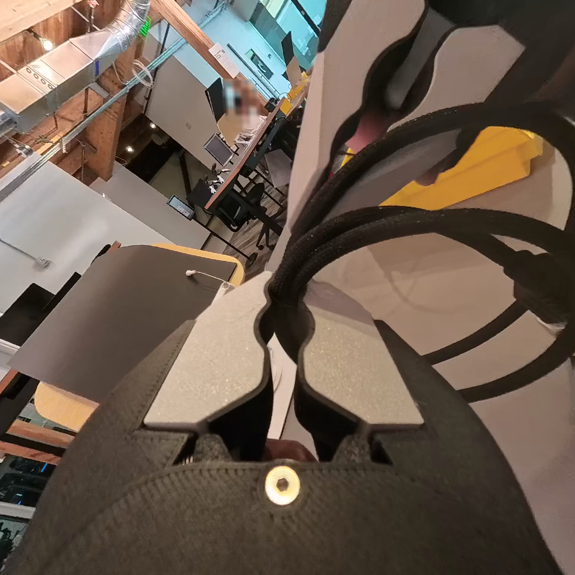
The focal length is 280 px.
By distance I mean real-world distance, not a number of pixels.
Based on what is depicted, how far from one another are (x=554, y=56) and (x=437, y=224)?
3.27 inches

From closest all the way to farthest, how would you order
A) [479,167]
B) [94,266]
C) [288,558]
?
[288,558] < [479,167] < [94,266]

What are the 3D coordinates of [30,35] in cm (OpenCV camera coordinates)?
(-299.6, -293.5, 325.8)

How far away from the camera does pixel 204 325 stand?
9.1 cm

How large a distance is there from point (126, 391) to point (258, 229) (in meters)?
4.426

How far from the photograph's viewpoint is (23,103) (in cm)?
264.7

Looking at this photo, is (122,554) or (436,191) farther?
(436,191)

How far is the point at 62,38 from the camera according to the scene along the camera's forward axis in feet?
11.739

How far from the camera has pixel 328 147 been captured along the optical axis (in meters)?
0.102

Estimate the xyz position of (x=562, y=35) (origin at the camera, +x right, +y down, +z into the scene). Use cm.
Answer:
(9.8, -9.0, 10.2)

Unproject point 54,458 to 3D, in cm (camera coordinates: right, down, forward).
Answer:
(-164.2, 120.6, 189.9)

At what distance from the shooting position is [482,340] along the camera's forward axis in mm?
158

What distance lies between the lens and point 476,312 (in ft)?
0.983

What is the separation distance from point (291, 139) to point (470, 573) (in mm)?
3774

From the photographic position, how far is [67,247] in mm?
3986

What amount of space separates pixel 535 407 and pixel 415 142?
0.804 feet

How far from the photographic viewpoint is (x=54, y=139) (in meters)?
4.056

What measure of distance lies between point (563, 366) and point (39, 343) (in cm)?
74.3

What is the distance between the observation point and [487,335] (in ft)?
0.509

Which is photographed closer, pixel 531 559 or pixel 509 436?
pixel 531 559

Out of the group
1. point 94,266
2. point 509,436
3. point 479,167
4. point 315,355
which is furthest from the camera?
point 94,266

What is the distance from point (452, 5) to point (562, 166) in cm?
32.6

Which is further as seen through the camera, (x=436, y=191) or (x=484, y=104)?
(x=436, y=191)
